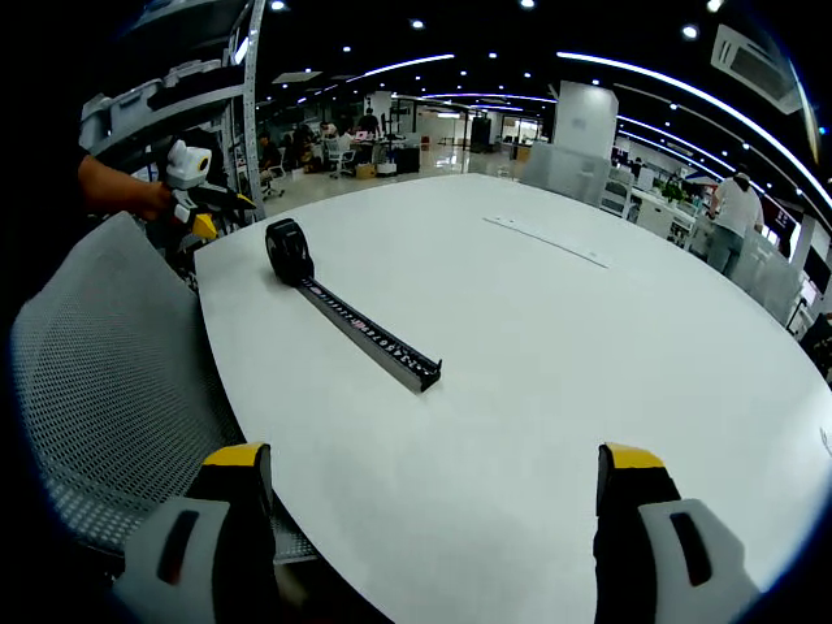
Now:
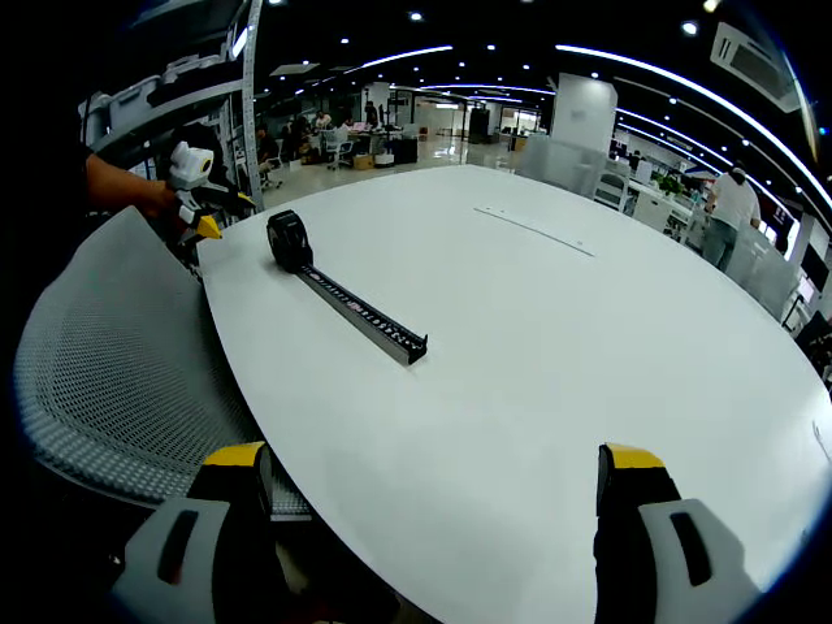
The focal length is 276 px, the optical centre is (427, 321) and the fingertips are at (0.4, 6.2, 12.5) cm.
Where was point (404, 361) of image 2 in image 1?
[416, 389]
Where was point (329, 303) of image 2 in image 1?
[331, 320]
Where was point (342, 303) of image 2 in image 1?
[346, 321]
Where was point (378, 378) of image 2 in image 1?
[388, 406]
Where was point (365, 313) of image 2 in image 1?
[371, 333]
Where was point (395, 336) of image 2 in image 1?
[405, 359]
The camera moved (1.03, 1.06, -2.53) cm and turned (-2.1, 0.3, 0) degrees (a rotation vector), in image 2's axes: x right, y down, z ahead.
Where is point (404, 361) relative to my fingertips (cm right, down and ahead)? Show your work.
Same point in image 1: (416, 389)
Lens distortion: too large to triangulate
Depth by eye: about 26.6 cm
Right of the camera = (x - centre x) * depth / focal length = (404 - 427) * 26.6 / 276 = -2.2 cm
Down from the camera = (y - centre y) * depth / focal length = (361 - 321) * 26.6 / 276 = 3.9 cm
From the fingertips = (right, down, depth) - fingertips = (-2.2, 3.9, 26.6) - (0.4, 6.2, 12.5) = (-2.6, -2.3, 14.1) cm
If I closed now, would that point be between the fingertips? no
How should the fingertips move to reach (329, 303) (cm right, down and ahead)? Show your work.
Same point in image 1: (331, 320)
Lens distortion: small
Corrected for the turn = (331, 320) rotated by (2.1, -0.3, 0) degrees = (329, 310)
Shift in y = 310 - 303 = 7 px, too small to triangulate
Depth by eye: about 32.9 cm
Right of the camera: about -12.2 cm
Down from the camera: about -2.2 cm
From the fingertips = (right, down, depth) - fingertips = (-12.2, -2.2, 32.9) - (0.4, 6.2, 12.5) = (-12.6, -8.4, 20.4) cm
If I closed now, would that point be between the fingertips? no
